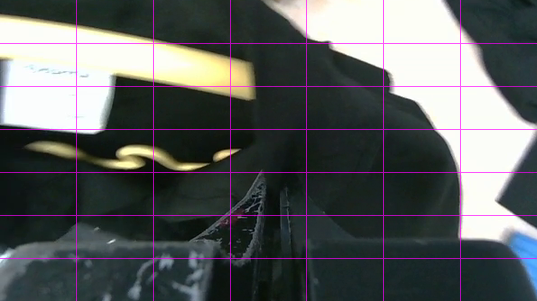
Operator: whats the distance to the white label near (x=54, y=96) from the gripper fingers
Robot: 8.5 cm
